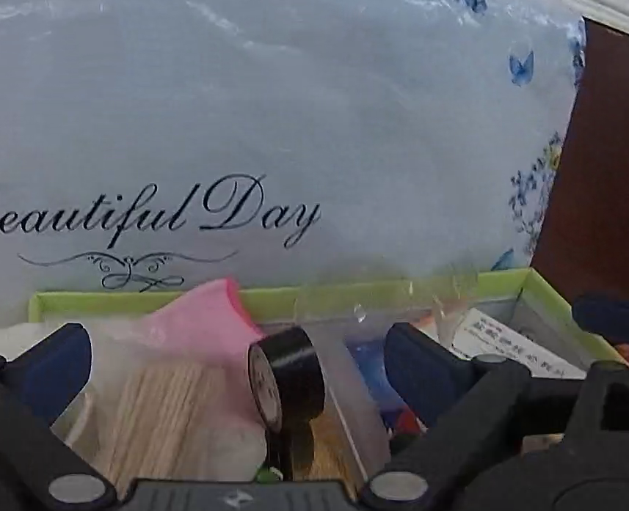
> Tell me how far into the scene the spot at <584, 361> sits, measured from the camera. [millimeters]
275 millimeters
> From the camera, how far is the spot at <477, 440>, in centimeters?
7.7 centimeters
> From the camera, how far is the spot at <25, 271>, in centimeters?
21.8 centimeters
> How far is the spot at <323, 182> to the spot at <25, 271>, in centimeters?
14.1 centimeters
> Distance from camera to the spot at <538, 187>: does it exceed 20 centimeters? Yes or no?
Yes
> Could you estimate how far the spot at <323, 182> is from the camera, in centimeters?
24.8 centimeters
